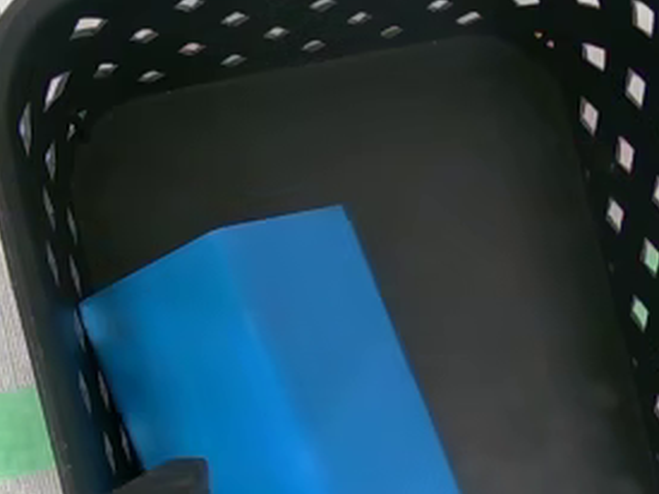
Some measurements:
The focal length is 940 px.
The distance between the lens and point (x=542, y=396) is 8.8 inches.
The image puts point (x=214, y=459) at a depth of 6.8 inches.
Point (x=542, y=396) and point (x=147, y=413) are 3.9 inches apart.
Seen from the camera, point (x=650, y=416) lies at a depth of 8.8 inches.
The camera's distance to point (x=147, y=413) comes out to 7.0 inches.
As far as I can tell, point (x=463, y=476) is 8.6 inches from the camera.
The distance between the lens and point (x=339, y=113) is 9.0 inches.
